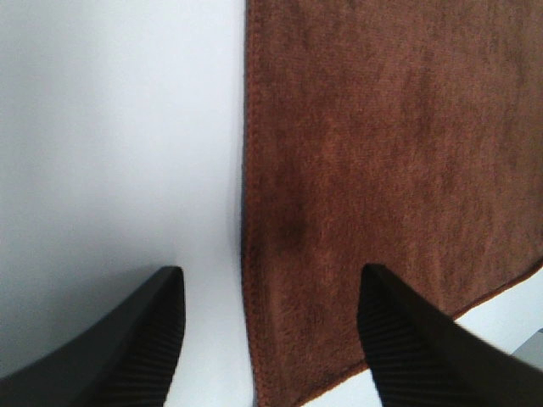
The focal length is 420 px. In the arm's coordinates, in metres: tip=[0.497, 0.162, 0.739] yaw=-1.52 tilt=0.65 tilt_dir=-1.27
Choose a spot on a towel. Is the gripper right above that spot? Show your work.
Towel: pixel (390, 153)
Spot straight below the gripper: (231, 270)
Offset right in the picture ≈ 0.085 m
Offset up in the picture ≈ 0.033 m
Picture right, in the arm's axes = (cos(yaw), sin(yaw)) = (cos(-1.52), sin(-1.52)) = (0.051, -0.999)
Picture up, in the arm's axes = (-sin(yaw), cos(yaw)) = (0.999, 0.051)
Move = offset right × picture right + offset up × picture up = 0.085 × (0.051, -0.999) + 0.033 × (0.999, 0.051) = (0.037, -0.083) m
Target = tip + move = (0.497, 0.162) + (0.037, -0.083) = (0.534, 0.079) m
Distance to move = √(0.037² + (-0.083)²) = 0.091 m
Lined up (within 0.02 m)? 0.091 ≥ 0.02, so no
